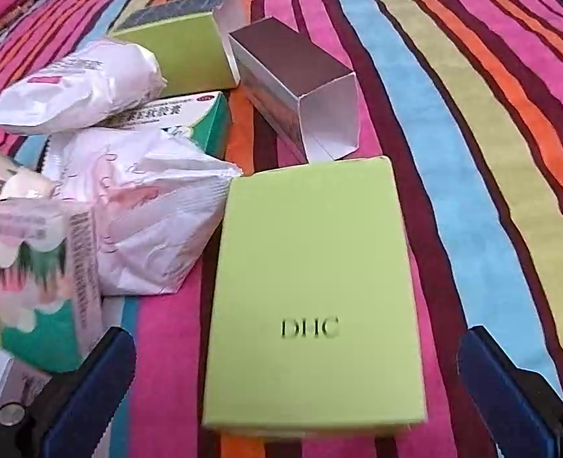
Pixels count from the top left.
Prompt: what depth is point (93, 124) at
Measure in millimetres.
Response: 175 millimetres

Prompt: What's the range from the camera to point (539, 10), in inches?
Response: 11.3 inches

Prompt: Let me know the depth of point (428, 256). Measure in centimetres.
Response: 16.0 centimetres

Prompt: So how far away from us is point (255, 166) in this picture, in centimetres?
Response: 20.6 centimetres

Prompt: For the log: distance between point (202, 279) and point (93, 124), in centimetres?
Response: 9.3 centimetres

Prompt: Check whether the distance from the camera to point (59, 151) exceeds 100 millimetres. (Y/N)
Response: Y

